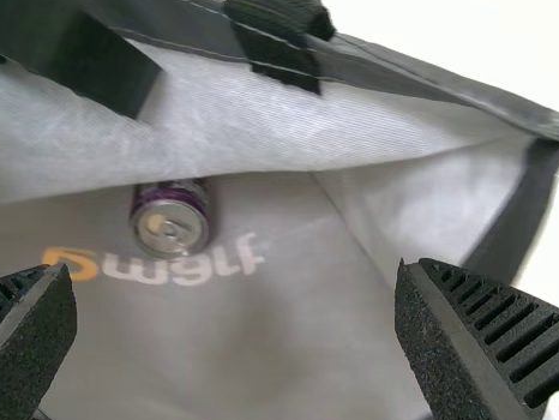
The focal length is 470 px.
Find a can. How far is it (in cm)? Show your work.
Position in the image: (170, 209)
Edges: (130, 219), (209, 219)
Span in the image = 209 - 130 = 79 px
Actual span ≈ 5.5 cm
Distance from the camera = focal length * actual span / span in the image = 470 * 5.5 / 79 = 32.7 cm
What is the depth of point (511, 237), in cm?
14.6
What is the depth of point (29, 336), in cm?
9.1
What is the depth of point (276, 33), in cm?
14.4
